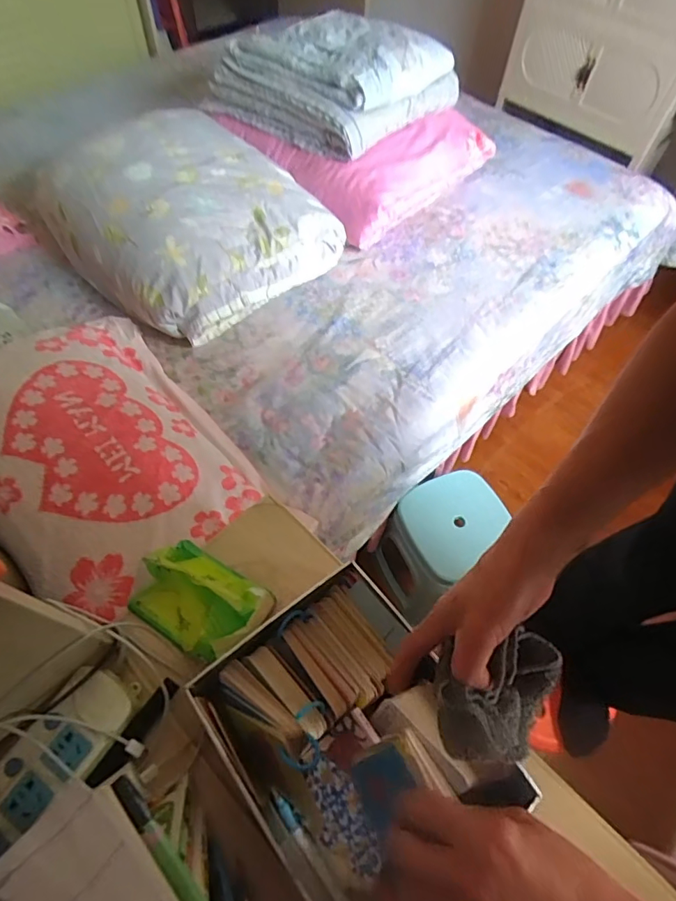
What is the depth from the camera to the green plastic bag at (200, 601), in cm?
50.4
